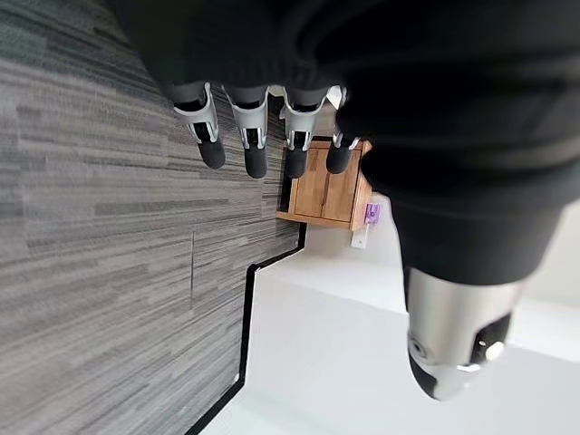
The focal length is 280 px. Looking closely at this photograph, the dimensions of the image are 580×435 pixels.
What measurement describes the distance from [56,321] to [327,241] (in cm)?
126.2

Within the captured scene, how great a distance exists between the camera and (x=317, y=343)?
1111mm

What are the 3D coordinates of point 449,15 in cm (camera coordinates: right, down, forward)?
(2.4, -3.4, 4.4)

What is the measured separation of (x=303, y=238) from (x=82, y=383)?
3.990 ft

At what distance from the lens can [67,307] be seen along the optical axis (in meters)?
0.597

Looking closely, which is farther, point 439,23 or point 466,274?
point 466,274

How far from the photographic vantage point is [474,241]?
6.8 cm

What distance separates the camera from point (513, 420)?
876 mm

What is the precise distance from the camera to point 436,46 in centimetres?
4.7

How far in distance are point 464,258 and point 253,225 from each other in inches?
45.13

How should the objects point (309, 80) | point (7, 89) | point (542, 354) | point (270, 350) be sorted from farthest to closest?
1. point (270, 350)
2. point (542, 354)
3. point (7, 89)
4. point (309, 80)

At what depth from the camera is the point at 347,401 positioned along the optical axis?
1.078 meters

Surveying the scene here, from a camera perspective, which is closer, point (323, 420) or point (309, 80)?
point (309, 80)

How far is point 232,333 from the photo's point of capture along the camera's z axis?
120.8 cm

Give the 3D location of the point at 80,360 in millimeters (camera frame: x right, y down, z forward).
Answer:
(-487, 286, 641)

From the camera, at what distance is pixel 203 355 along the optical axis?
3.461ft

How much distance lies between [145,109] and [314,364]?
1023 mm

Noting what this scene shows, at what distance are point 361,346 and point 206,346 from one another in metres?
0.572

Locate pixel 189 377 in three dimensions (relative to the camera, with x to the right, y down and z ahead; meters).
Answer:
(-0.376, 0.507, 1.005)

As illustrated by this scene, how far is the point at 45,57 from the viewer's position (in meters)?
0.483

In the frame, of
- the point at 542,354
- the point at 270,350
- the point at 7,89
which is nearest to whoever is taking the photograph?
the point at 7,89

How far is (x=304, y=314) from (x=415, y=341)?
3.486ft
